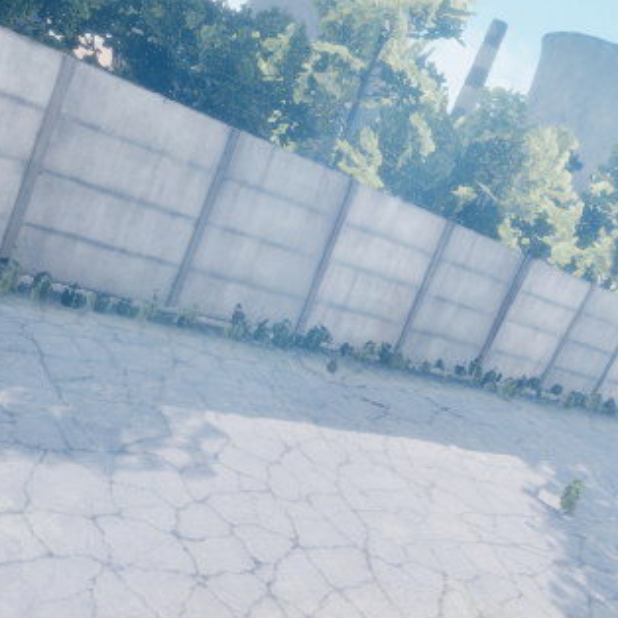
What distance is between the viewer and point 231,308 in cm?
1338

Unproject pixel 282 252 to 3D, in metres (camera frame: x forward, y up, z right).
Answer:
(13.47, 1.22, -0.47)

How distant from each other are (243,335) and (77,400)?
5.05 metres

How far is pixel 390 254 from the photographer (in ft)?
48.0

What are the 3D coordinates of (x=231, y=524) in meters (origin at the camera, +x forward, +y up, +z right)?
(6.74, -2.20, -0.75)

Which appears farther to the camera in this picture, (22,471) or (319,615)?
(22,471)

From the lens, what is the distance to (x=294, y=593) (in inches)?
237

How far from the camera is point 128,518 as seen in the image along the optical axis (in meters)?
6.28

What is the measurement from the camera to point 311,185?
43.5 ft

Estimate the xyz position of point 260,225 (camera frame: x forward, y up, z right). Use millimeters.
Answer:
(13055, 1736, -890)

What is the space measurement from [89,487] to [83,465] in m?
0.38

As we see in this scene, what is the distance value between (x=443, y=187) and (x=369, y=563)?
45.8 feet

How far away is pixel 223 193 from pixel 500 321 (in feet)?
28.1

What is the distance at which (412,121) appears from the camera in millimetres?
14702

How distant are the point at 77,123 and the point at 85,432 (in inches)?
227

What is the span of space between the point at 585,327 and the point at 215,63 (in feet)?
42.3

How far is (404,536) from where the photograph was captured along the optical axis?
7.71 meters

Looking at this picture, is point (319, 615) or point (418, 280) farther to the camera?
point (418, 280)

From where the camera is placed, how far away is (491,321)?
1675cm

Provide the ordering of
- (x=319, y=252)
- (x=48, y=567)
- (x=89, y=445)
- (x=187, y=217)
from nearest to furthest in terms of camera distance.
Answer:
(x=48, y=567) → (x=89, y=445) → (x=187, y=217) → (x=319, y=252)

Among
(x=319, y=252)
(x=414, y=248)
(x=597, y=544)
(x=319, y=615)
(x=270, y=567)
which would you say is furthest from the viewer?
(x=414, y=248)

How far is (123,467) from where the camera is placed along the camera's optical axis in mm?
7068
